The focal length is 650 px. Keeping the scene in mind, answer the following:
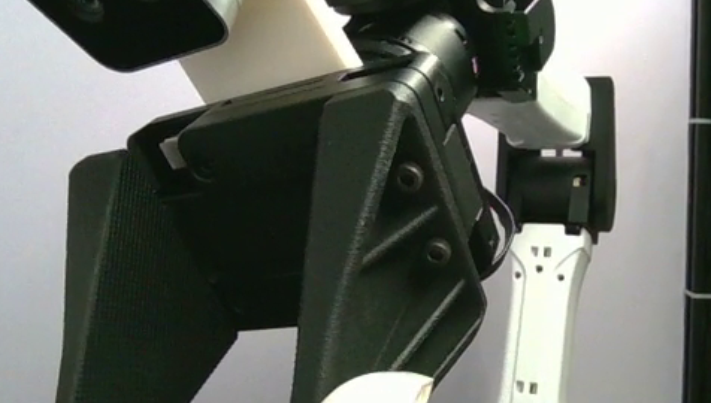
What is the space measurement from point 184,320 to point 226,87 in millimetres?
65

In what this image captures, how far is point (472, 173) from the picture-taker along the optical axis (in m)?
0.168

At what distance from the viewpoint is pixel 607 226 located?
0.482 metres

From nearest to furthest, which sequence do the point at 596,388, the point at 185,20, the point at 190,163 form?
the point at 185,20 < the point at 190,163 < the point at 596,388

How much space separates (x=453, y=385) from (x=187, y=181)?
0.657 meters

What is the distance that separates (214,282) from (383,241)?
72 millimetres

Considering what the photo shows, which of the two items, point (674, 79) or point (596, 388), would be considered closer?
point (674, 79)

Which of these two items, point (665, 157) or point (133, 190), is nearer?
point (133, 190)

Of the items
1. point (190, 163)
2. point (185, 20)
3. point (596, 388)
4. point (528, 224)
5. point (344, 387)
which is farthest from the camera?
point (596, 388)

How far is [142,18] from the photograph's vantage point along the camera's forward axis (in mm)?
163

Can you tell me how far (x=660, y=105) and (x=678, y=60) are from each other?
0.055 metres

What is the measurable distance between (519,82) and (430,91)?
0.481 feet

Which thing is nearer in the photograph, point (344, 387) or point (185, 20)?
point (344, 387)

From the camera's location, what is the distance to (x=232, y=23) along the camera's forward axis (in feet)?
0.535

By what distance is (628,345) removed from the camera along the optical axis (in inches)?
29.69

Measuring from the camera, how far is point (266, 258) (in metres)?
0.191

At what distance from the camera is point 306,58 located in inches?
6.66

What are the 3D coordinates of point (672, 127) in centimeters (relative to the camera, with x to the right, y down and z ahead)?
(37.3, -8.7, 72.0)

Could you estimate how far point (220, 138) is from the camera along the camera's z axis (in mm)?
176

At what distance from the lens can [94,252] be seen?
169 millimetres

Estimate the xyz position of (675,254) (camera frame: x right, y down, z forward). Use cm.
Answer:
(38.6, 6.4, 73.5)

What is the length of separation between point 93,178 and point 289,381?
2.113 ft

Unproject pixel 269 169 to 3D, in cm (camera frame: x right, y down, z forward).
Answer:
(-2.2, -0.8, 17.6)
